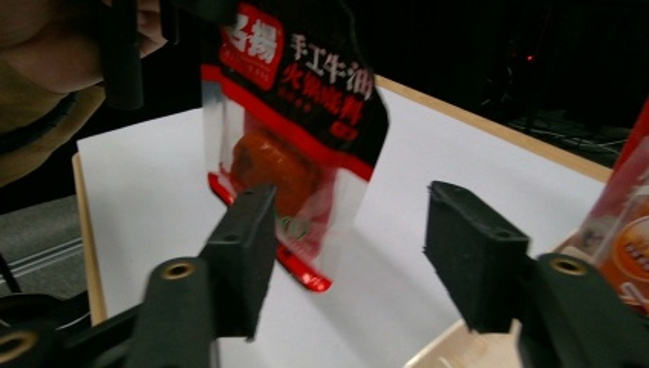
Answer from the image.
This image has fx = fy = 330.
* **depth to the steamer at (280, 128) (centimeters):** can't see any steamer
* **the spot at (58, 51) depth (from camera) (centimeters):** 21.3
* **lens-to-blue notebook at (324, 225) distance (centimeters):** no blue notebook in this image
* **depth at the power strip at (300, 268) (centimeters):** not in the image
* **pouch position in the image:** (296, 129)
